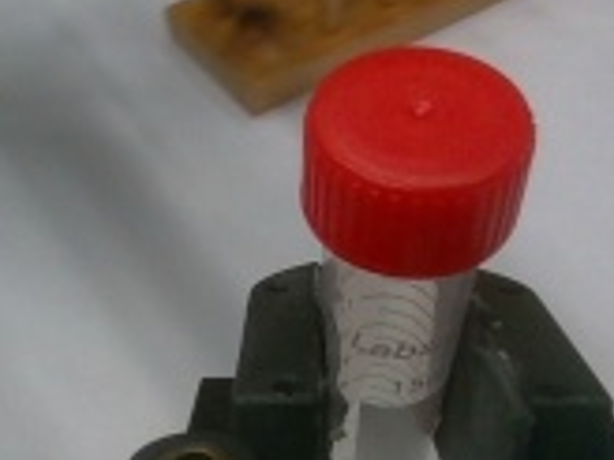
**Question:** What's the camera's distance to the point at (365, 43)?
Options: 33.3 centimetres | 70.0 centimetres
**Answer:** 33.3 centimetres

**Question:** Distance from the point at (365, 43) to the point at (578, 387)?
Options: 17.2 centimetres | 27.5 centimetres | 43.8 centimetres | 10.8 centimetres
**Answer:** 27.5 centimetres

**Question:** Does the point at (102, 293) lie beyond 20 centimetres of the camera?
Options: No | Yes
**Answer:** Yes

